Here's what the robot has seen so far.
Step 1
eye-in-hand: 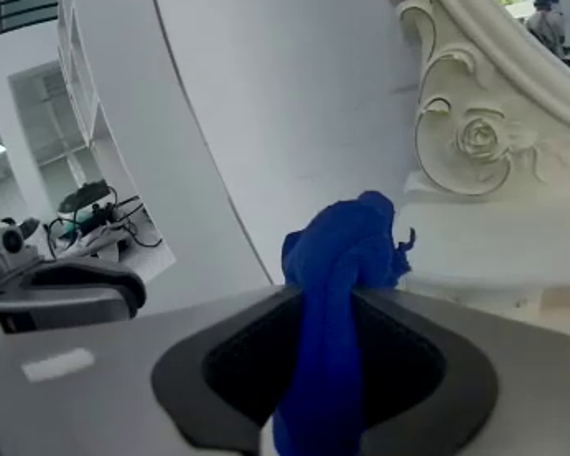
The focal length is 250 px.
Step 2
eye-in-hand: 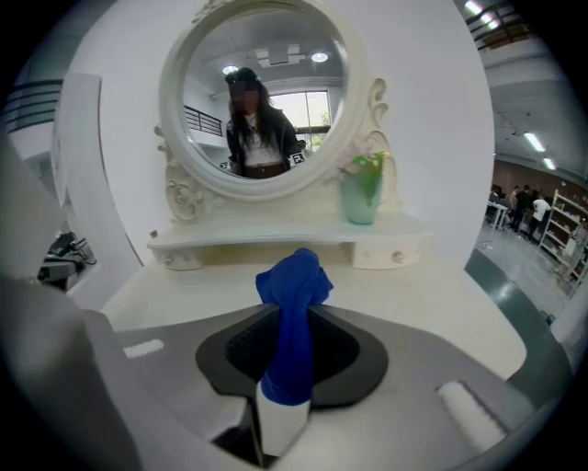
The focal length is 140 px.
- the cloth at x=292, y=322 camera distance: 9.4 centimetres
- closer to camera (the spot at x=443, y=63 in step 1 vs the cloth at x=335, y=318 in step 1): the cloth at x=335, y=318 in step 1
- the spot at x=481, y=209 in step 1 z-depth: 25.5 centimetres
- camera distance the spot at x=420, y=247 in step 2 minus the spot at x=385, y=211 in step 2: -7.4 centimetres
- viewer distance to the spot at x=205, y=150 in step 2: 30.2 centimetres
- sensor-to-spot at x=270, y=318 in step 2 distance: 8.5 centimetres
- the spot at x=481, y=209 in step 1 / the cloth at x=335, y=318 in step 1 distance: 27.4 centimetres
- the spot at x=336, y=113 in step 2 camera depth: 24.9 centimetres
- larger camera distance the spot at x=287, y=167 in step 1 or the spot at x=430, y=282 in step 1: the spot at x=287, y=167 in step 1
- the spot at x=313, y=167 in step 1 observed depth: 50.4 centimetres
